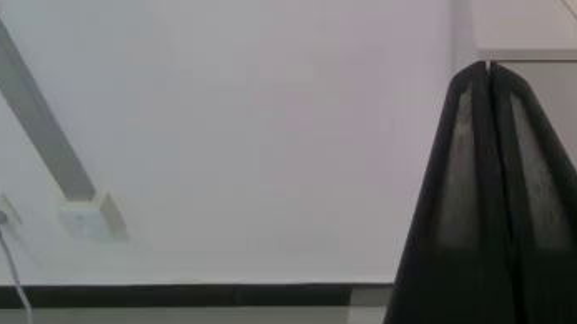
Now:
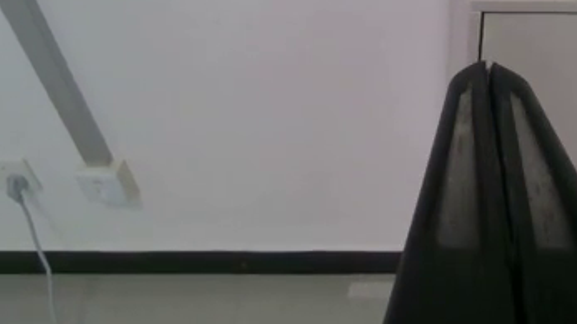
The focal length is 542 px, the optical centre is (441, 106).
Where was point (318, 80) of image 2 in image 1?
[312, 111]
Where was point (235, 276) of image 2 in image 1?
[227, 310]
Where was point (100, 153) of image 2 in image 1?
[82, 187]
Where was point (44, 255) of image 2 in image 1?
[22, 289]
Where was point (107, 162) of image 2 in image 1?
[89, 195]
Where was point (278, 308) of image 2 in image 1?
out of view
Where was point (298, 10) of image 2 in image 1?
[289, 38]
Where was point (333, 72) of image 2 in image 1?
[328, 102]
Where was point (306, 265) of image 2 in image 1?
[302, 298]
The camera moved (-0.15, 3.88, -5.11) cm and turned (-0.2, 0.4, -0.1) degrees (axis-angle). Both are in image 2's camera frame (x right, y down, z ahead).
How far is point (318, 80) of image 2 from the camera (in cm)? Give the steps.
Match in image 1: (312, 111)
Lens distortion: small
With the camera's turn undone = (312, 111) rotated by (0.2, -0.4, 0.1) degrees = (308, 109)
Shift in y = 109 - 80 = 29 px
Pixels from centre = 109 - 106 = 3 px
Depth = (focal length * move down - pixels from centre * move ahead) / shift = (542 * 3.88 - 3 * (-5.11)) / 29 = (2102.96 - (-15.33)) / 29 = 2118.29 / 29 = 73.0 cm
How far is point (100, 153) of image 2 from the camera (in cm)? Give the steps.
Match in image 1: (82, 187)
Lens distortion: small
With the camera's turn undone = (82, 187) rotated by (0.2, -0.4, 0.1) degrees = (77, 185)
Shift in y = 185 - 153 = 32 px
Pixels from centre = 185 - 106 = 79 px
Depth = (focal length * move down - pixels from centre * move ahead) / shift = (542 * 3.88 - 79 * (-5.11)) / 32 = (2102.96 - (-403.69)) / 32 = 2506.65 / 32 = 78.3 cm
